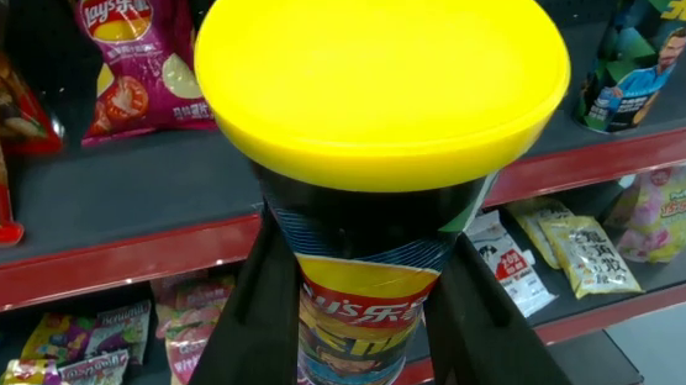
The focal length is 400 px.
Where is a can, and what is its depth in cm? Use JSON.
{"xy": [657, 16], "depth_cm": 36.9}
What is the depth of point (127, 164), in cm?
42.5
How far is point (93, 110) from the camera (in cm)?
49.6
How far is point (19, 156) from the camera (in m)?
0.447
